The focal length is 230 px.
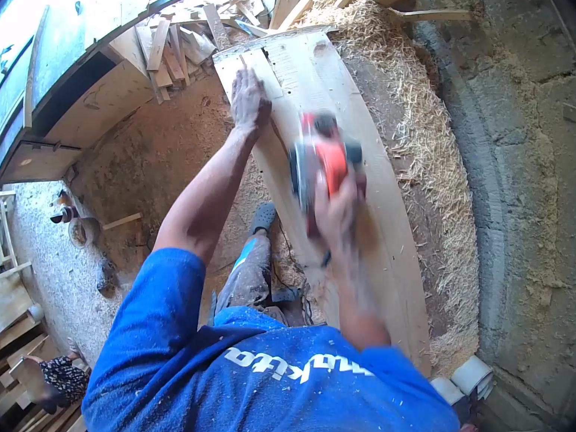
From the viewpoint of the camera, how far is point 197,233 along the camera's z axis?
284mm

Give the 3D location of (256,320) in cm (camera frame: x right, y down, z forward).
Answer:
(-8.3, 27.6, 55.9)

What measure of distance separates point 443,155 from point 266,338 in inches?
26.04

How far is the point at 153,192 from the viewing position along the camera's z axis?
1230 millimetres

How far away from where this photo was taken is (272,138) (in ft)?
1.572

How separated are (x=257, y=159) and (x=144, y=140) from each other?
43.45 inches

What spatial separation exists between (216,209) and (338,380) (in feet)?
0.950

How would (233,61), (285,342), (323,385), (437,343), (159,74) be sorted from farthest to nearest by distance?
(159,74) > (437,343) > (233,61) > (285,342) > (323,385)

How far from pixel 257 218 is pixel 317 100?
88.7 centimetres

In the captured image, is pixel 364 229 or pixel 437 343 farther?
pixel 437 343

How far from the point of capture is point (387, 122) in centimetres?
53.7

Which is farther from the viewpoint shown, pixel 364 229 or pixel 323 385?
pixel 364 229

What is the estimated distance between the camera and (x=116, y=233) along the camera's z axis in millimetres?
1245

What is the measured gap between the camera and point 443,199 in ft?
1.882

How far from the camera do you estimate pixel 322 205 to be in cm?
37.2

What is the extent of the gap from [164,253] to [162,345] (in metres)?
0.107

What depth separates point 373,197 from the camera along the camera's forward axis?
52.4 centimetres

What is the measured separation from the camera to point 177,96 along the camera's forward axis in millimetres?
1122

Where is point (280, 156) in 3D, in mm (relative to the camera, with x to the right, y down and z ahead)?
(-17, -128, 484)

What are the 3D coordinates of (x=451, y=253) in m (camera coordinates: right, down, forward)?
(0.534, 0.125, 0.603)

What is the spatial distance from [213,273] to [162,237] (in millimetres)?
1162

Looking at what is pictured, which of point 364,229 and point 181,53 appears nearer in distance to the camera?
point 364,229

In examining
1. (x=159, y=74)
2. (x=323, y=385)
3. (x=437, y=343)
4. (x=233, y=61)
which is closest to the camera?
(x=323, y=385)
